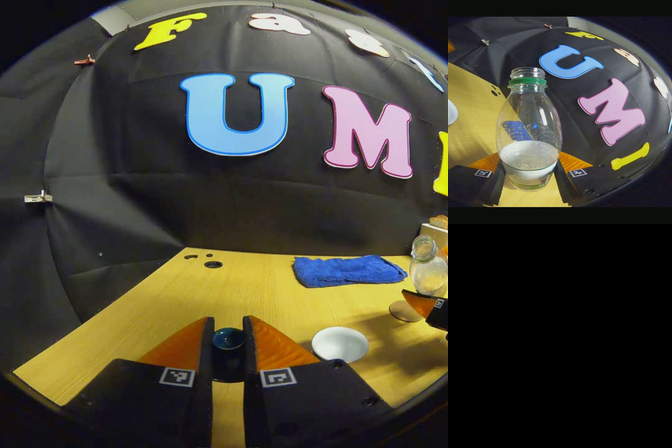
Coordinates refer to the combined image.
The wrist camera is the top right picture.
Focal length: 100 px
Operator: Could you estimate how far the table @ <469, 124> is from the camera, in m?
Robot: 0.155 meters
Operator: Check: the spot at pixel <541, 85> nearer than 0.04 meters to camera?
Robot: No
